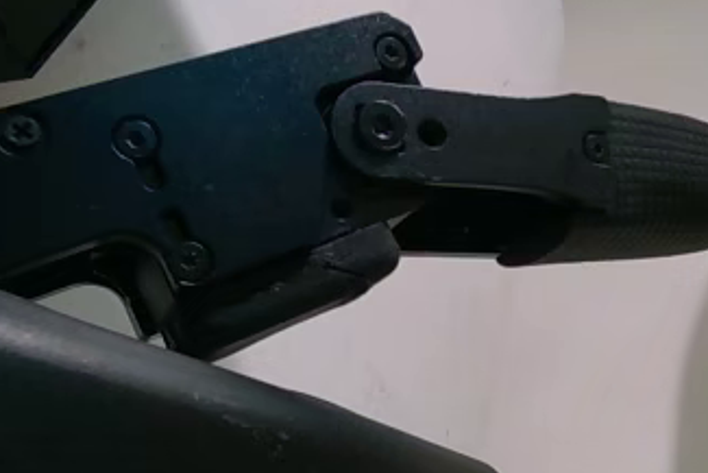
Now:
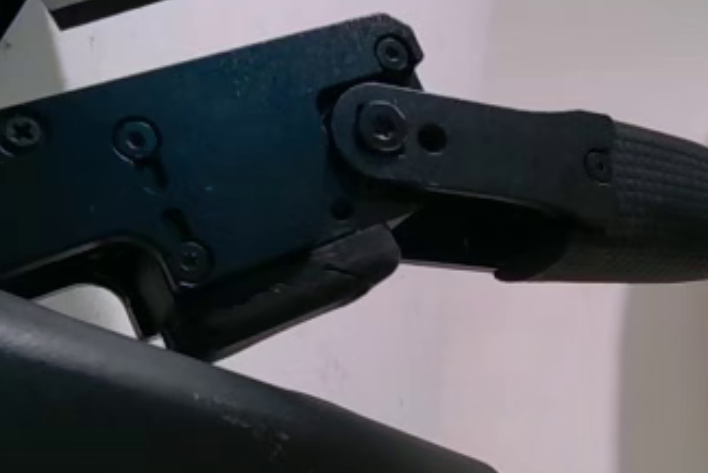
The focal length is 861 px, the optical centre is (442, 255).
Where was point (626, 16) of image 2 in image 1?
[700, 71]
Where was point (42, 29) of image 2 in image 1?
[114, 35]
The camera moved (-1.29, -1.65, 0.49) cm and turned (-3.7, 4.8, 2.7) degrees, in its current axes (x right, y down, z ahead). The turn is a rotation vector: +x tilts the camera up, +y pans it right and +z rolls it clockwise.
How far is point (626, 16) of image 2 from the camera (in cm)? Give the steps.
Match in image 1: (700, 71)
Lens distortion: small
With the camera's turn undone = (700, 71) rotated by (3.7, -4.8, -2.7) degrees = (617, 6)
Disparity in y = 6 - 16 = -10 px
Pixels from centre = 6 - 255 = -249 px
Depth = (focal length * move down - pixels from centre * move ahead) / disparity = (861 * (-1.65) - (-249) * 0.49) / (-10) = (-1420.65 - (-122.01)) / (-10) = -1298.64 / (-10) = 129.9 cm
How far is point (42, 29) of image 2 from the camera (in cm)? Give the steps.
Match in image 1: (114, 35)
Lens distortion: small
With the camera's turn undone = (114, 35) rotated by (3.7, -4.8, -2.7) degrees = (9, -16)
Disparity in y = -16 - 29 = -45 px
Pixels from centre = -16 - 255 = -271 px
Depth = (focal length * move down - pixels from centre * move ahead) / disparity = (861 * (-1.65) - (-271) * 0.49) / (-45) = (-1420.65 - (-132.79)) / (-45) = -1287.86 / (-45) = 28.6 cm
